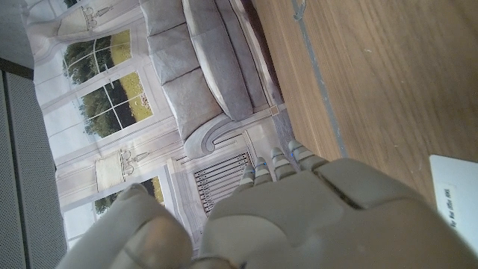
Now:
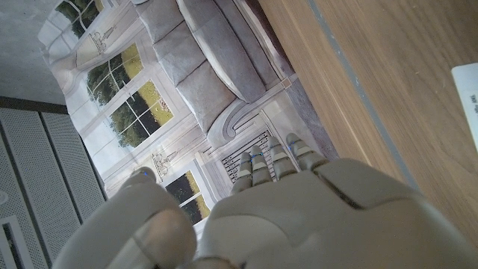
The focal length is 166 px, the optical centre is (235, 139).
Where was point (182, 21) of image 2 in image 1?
[183, 22]
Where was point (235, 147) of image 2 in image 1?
[211, 162]
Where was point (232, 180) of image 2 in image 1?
[201, 196]
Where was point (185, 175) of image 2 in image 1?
[151, 181]
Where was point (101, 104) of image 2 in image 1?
[74, 82]
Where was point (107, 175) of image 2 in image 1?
[63, 161]
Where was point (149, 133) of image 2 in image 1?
[122, 126]
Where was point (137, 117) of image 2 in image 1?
[113, 106]
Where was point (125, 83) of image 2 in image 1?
[107, 67]
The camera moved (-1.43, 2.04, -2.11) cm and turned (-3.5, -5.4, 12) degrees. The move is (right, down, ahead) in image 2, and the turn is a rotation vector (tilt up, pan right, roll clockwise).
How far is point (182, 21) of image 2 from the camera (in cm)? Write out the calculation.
Same point in image 1: (183, 22)
Lens distortion: small, but non-square pixels can throw off triangulation
Estimated depth: about 62.0 cm
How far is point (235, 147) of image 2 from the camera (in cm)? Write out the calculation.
Same point in image 1: (211, 162)
Lens distortion: small
Corrected for the turn = (211, 162) rotated by (3.5, 5.4, -12) degrees = (231, 154)
Disparity in y = 154 - 147 = 7 px, too small to triangulate
Estimated depth: about 57.0 cm
